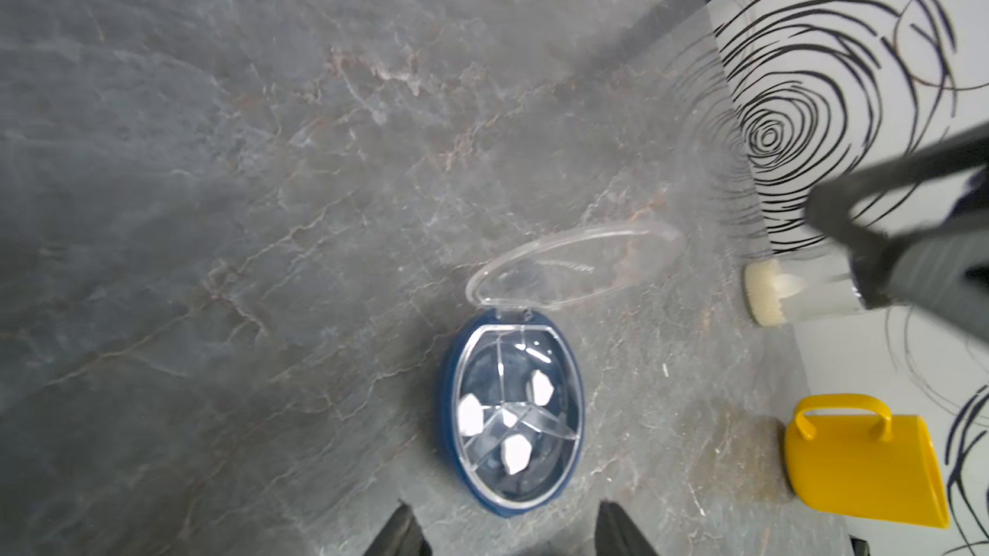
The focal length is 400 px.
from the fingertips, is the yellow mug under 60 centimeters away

Yes.

